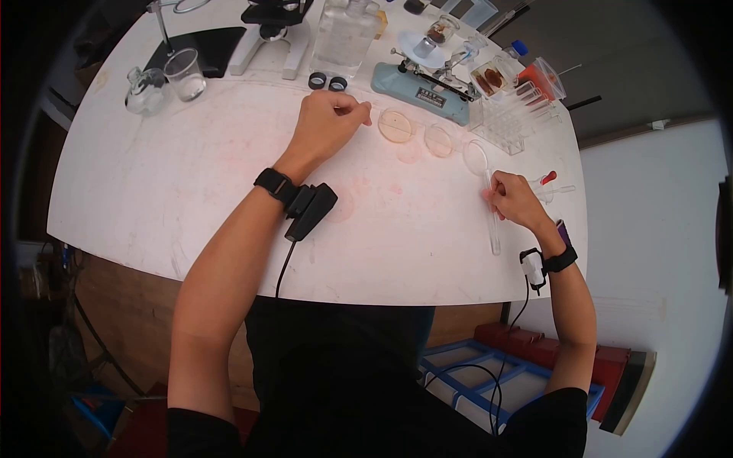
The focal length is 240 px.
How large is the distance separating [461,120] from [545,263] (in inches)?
11.65

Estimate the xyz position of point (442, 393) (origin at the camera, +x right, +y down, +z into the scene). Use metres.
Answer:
(0.268, 0.646, 0.771)

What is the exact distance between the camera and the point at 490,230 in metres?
0.404

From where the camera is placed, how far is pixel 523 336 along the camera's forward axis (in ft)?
3.759

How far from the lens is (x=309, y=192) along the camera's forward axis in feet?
0.778

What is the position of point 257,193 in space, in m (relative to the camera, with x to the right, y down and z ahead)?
(-0.123, -0.043, 0.216)

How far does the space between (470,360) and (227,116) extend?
133.7 centimetres

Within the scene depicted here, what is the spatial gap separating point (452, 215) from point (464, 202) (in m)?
0.039

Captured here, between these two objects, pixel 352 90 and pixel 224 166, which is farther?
pixel 352 90

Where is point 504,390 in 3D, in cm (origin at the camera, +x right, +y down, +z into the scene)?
(51.7, 63.1, 68.8)

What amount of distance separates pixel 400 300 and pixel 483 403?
724mm

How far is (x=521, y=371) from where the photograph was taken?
0.814m

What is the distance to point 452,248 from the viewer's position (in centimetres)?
36.8

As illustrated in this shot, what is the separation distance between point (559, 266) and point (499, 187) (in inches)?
6.94

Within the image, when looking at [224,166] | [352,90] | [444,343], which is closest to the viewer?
[224,166]

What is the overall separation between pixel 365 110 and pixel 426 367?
3.726ft

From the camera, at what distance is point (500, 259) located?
0.411 metres

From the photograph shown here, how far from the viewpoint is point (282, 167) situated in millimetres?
226

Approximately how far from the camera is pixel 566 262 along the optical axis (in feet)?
0.910

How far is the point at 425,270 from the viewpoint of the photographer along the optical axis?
1.139 ft

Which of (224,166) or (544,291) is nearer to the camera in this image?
(224,166)

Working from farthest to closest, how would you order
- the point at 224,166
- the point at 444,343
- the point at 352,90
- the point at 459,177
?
the point at 444,343, the point at 459,177, the point at 352,90, the point at 224,166
